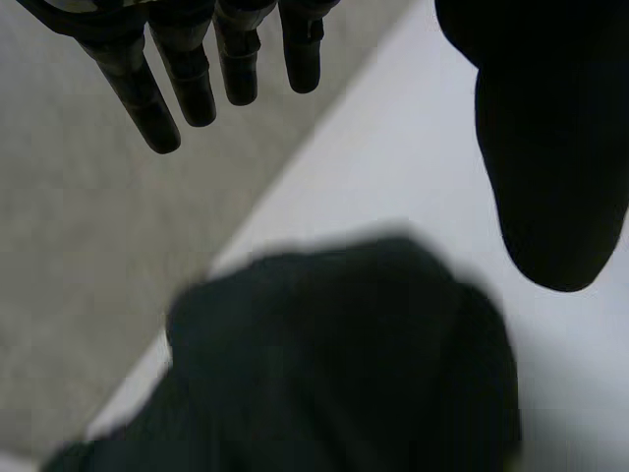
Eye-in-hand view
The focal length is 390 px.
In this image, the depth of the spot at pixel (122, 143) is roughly 510 mm.
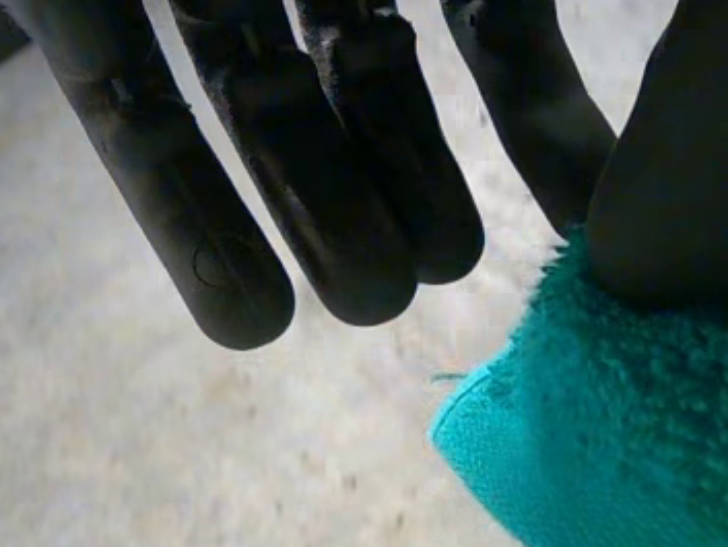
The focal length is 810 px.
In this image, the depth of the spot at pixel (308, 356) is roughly 845 mm.
